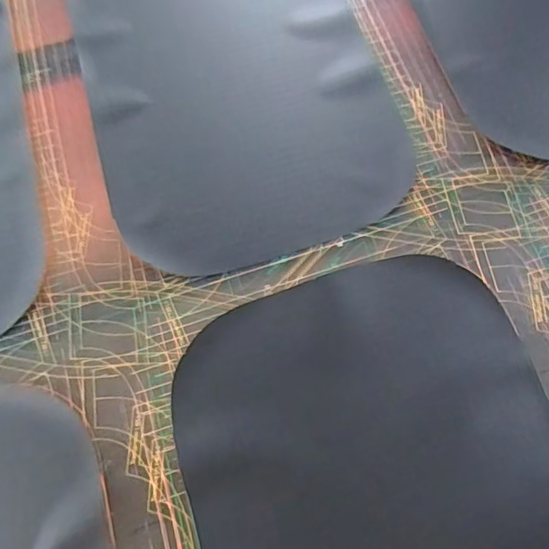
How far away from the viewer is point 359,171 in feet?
1.72

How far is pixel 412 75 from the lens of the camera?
56.5 cm

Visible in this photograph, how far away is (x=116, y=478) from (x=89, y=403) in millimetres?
75

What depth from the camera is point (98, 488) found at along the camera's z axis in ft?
1.42

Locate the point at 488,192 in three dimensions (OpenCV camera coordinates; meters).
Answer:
(0.228, -0.085, 0.487)

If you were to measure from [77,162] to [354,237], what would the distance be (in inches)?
12.34

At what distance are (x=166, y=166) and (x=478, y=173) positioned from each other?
0.34 m

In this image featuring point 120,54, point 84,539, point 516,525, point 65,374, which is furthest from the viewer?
point 120,54

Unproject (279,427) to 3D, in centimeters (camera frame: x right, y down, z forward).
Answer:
(0.7, 14.8, 44.9)

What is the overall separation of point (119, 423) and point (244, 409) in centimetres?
11.1

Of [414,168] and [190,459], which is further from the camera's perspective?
[414,168]

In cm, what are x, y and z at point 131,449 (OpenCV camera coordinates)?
(-12.3, 15.9, 44.1)

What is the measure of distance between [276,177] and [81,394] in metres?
0.29

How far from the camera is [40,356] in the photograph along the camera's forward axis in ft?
1.62

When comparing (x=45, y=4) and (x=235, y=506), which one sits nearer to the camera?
(x=235, y=506)

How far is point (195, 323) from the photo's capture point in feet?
1.58

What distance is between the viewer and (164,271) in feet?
1.66

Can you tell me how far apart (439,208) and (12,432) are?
17.95 inches

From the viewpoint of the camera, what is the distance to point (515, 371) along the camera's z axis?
405mm

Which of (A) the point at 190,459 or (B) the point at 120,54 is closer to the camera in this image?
(A) the point at 190,459

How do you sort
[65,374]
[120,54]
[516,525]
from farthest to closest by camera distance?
[120,54] → [65,374] → [516,525]

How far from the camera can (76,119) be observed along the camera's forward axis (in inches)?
23.82

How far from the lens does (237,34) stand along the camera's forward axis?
62.7cm
